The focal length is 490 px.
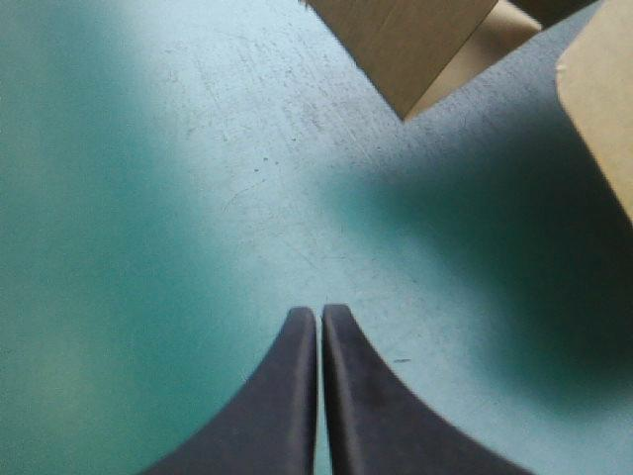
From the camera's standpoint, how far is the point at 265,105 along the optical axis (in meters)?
0.429

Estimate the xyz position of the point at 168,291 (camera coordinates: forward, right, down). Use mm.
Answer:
(317, -93, 51)

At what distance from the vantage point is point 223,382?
0.276 meters

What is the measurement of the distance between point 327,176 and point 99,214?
17.2 cm

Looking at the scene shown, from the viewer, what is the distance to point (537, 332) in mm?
279

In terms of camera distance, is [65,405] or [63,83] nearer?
[65,405]

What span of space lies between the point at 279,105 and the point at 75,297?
22.2 centimetres

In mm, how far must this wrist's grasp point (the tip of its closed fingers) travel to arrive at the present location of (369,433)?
54

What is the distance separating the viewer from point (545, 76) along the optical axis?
419 millimetres

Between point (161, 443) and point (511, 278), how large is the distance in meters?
0.221

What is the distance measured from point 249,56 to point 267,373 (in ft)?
1.428

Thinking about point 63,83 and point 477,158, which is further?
point 63,83

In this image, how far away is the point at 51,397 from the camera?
11.03 inches

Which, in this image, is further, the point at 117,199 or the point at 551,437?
the point at 117,199

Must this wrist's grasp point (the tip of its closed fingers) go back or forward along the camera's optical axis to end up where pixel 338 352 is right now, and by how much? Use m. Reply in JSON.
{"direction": "back", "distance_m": 0.028}

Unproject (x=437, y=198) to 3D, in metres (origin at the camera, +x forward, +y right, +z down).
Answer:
(0.347, 0.088, -0.010)

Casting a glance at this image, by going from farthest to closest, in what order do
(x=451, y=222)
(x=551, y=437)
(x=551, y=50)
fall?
1. (x=551, y=50)
2. (x=451, y=222)
3. (x=551, y=437)

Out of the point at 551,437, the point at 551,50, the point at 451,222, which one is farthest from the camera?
the point at 551,50

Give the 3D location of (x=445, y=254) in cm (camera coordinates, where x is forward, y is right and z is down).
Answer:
(31.7, 8.6, 2.7)

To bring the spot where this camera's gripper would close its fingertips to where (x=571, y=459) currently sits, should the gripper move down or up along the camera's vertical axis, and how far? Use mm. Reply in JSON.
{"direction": "down", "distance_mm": 87}

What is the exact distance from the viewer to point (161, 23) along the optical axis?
53.2 centimetres

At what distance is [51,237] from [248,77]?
0.218m

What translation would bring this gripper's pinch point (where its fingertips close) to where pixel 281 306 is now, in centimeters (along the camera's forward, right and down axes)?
(18.3, -2.1, 2.6)

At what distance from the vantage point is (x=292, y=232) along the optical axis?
1.111ft

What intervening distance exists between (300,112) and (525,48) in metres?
0.214

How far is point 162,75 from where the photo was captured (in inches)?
18.55

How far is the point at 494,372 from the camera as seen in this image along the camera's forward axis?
0.876ft
